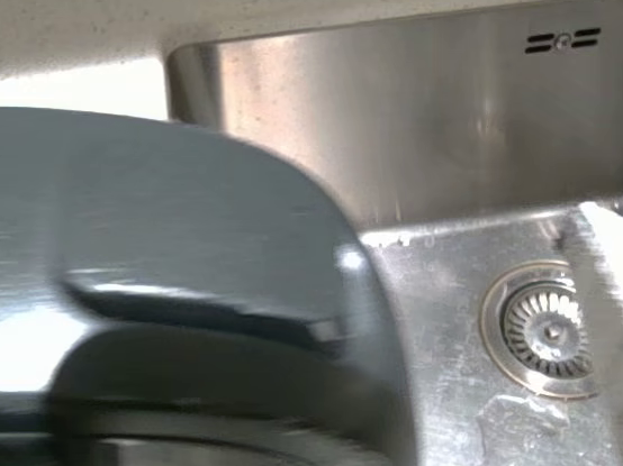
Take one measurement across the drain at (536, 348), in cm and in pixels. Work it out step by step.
Actual size ≈ 10.4 cm
Edge pixels: (520, 267), (546, 394)
Size in the image = √((546 − 520)² + (394 − 267)²) = 130 px
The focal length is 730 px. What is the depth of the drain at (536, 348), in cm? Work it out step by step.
Distance = focal length × actual size ÷ size in the image = 730 × 10.4 ÷ 130 = 58.4 cm
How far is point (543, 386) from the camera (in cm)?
53.2
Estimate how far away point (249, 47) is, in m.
0.429
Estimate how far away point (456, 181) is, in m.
0.561
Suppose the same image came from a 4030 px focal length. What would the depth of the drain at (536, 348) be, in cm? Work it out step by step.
Distance = focal length × actual size ÷ size in the image = 4030 × 10.4 ÷ 130 = 322.4 cm
